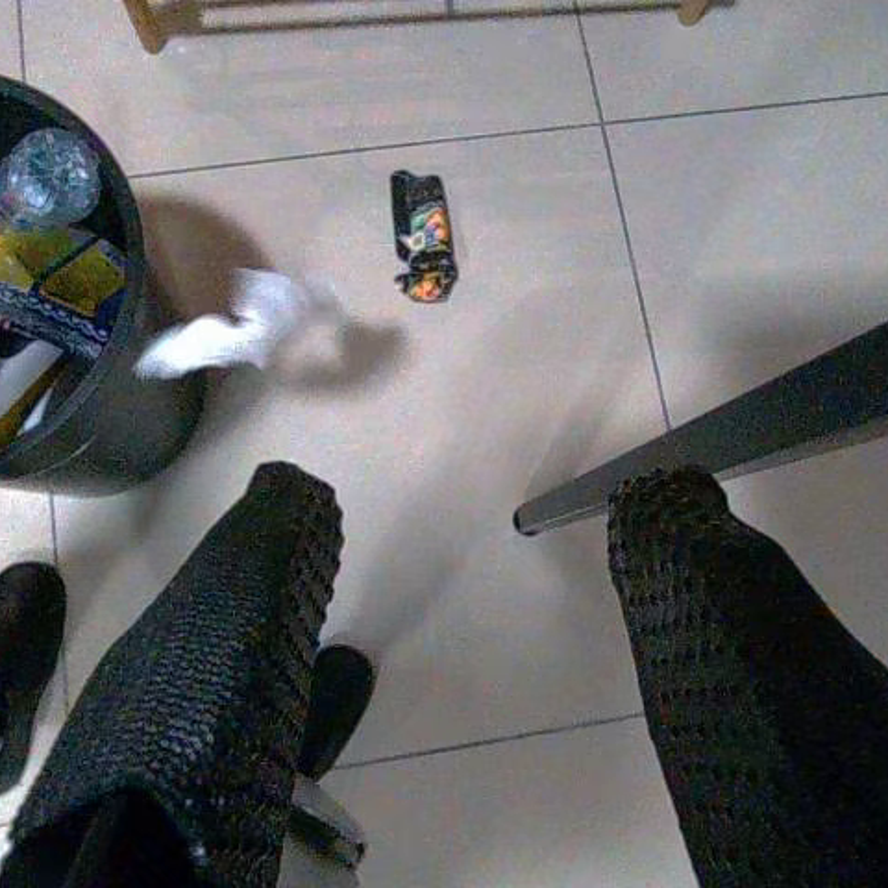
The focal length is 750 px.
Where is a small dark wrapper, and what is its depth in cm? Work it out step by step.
Pixel: (420, 217)
Endpoints: (421, 177), (428, 302)
Size in the image = √((428 - 421)² + (302 - 177)²) = 125 px
Actual size ≈ 11.9 cm
Depth = focal length × actual size / size in the image = 750 × 11.9 / 125 = 71.4 cm
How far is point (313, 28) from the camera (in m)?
0.728
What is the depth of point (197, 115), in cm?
70.7
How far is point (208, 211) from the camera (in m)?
0.691
